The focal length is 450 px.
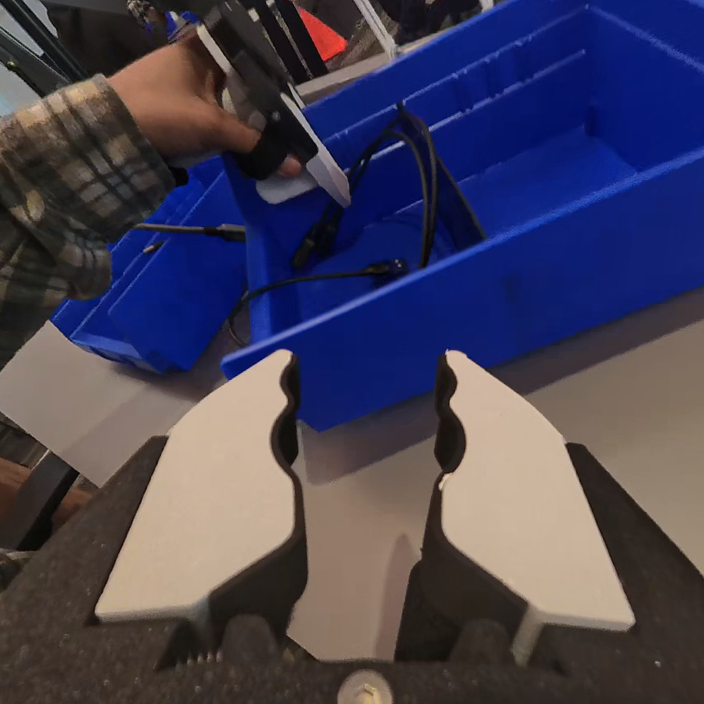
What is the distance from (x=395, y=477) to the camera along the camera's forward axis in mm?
280

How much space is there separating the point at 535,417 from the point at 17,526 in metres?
0.684

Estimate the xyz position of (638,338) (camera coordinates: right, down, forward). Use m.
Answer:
(0.165, -0.006, 0.254)

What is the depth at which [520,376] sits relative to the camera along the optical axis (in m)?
0.278

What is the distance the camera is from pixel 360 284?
36.3cm

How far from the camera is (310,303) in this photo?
1.203 ft

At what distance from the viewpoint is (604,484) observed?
79mm

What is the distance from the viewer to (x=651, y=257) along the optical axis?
0.694 feet

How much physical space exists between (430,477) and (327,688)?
23.0 cm

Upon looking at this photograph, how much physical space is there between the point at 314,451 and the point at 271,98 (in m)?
0.237

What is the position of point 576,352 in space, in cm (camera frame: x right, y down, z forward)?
(13.7, 0.1, 26.9)

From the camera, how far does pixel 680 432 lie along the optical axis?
0.212 meters

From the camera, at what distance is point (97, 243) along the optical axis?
1.132 ft

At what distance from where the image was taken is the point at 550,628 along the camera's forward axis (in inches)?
2.24

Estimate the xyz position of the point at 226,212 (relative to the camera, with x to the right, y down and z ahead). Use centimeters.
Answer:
(-12.7, -14.0, 48.4)

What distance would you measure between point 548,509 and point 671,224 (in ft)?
0.591

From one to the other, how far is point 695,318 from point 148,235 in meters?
0.613
